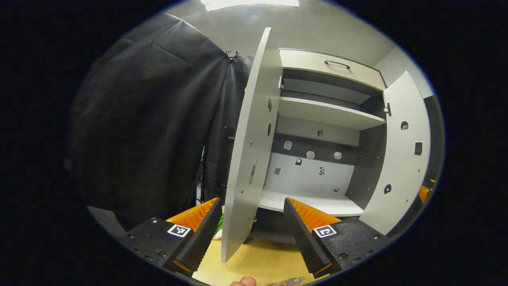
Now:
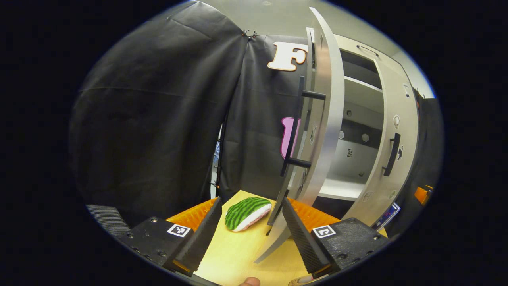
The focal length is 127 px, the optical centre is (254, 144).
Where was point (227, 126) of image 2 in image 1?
[208, 149]
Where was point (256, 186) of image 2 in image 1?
hidden
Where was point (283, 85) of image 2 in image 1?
hidden
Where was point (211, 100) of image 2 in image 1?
[190, 124]
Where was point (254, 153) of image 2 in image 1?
hidden
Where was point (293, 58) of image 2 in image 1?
hidden
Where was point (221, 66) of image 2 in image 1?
[200, 90]
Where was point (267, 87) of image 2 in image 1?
hidden
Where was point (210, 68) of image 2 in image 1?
[189, 93]
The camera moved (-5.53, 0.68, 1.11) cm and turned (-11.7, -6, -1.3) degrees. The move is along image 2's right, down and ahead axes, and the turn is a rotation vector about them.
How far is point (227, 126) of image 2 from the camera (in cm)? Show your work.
In image 1: (208, 149)
Lens distortion: small
Corrected for the turn = (208, 149) rotated by (11.7, 6, 1.3) degrees = (222, 122)
Disparity in x = 222 - 227 = -5 px, too small to triangulate
Depth ≈ 79.0 cm
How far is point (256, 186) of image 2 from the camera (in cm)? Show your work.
In image 1: hidden, so can't triangulate
Depth ≈ 76.8 cm
